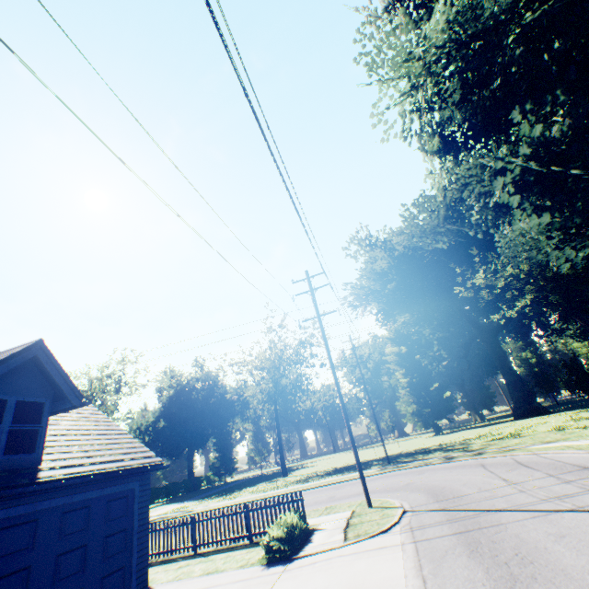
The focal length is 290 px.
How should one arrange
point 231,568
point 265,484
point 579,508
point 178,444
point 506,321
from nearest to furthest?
point 579,508 → point 231,568 → point 265,484 → point 506,321 → point 178,444

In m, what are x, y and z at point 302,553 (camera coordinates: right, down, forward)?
(0.23, 7.77, 8.84)

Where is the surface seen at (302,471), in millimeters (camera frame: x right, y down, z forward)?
(1106, 25040, 41625)

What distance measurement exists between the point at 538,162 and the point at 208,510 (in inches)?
1290

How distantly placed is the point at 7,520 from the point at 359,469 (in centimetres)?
1154

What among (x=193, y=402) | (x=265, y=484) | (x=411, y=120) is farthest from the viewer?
(x=193, y=402)

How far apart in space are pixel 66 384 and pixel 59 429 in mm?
2750

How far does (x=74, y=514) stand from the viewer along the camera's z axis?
320 inches

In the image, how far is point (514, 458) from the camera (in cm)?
1570

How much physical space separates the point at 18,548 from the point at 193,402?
58664 millimetres

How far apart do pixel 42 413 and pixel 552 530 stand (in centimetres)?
1333

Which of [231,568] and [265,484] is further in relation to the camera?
[265,484]

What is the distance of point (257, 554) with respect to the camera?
1005 cm

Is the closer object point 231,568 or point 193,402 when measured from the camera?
point 231,568

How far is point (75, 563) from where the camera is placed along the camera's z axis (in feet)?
25.6

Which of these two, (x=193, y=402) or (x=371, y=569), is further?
(x=193, y=402)

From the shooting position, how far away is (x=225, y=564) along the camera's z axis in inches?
386

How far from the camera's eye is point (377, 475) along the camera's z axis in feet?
70.3

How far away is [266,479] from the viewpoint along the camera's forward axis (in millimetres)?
43938

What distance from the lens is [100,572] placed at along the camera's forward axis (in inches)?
328

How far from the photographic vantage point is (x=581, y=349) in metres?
66.1

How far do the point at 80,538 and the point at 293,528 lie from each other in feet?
20.8

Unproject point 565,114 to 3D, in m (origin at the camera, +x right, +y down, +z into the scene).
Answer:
(13.29, -8.82, 14.44)
